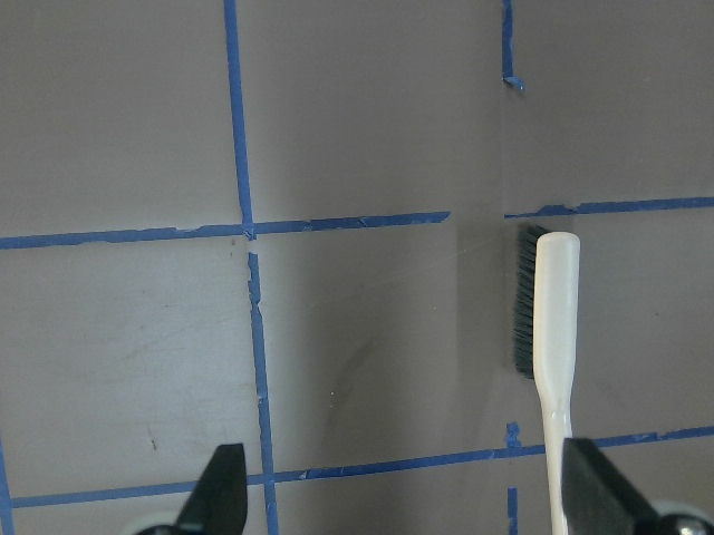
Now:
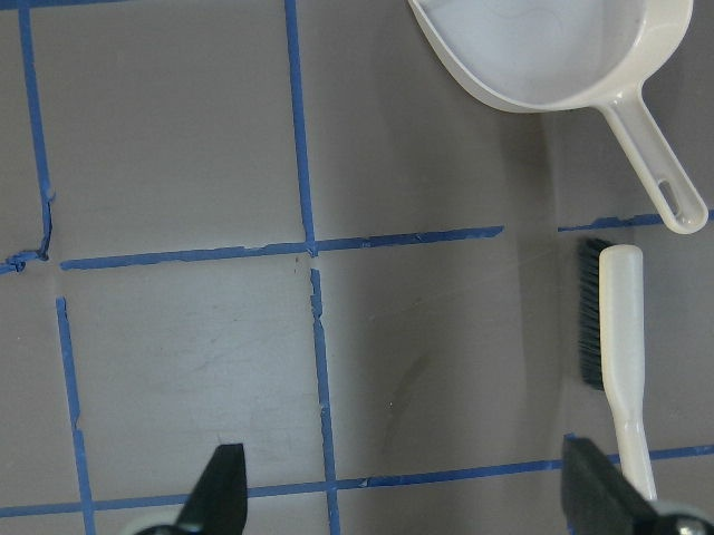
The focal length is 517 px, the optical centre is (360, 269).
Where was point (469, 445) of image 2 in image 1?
[411, 435]
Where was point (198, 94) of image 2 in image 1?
[125, 61]
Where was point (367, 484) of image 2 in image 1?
[306, 476]
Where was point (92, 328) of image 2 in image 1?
[7, 313]
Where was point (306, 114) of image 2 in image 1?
[244, 87]
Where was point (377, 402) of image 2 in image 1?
[318, 392]
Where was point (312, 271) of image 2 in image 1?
[250, 255]
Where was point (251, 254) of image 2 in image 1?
[183, 236]
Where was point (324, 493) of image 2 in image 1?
[261, 486]
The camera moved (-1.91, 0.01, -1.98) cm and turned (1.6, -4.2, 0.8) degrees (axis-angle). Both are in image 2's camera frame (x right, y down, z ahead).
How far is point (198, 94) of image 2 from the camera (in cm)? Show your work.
Same point in image 1: (125, 61)
Lens distortion: small
Corrected for the turn = (125, 61) rotated by (-1.6, 4.2, -0.8) degrees = (169, 86)
Parallax in x = 169 − 198 = -29 px
Pixels from centre = 169 − 360 = -191 px
Depth = (focal length × move right − pixels from centre × move ahead) ÷ parallax = (517 × (-1.91) − (-191) × (-1.98)) ÷ (-29) = (-987.47 − 378.18) ÷ (-29) = -1365.65 ÷ (-29) = 47.1 cm
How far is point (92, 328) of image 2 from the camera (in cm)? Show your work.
Same point in image 1: (7, 313)
Lens distortion: small
Corrected for the turn = (7, 313) rotated by (-1.6, 4.2, -0.8) degrees = (60, 330)
Parallax in x = 60 − 92 = -32 px
Pixels from centre = 60 − 360 = -300 px
Depth = (focal length × move right − pixels from centre × move ahead) ÷ parallax = (517 × (-1.91) − (-300) × (-1.98)) ÷ (-32) = (-987.47 − 594) ÷ (-32) = -1581.47 ÷ (-32) = 49.4 cm
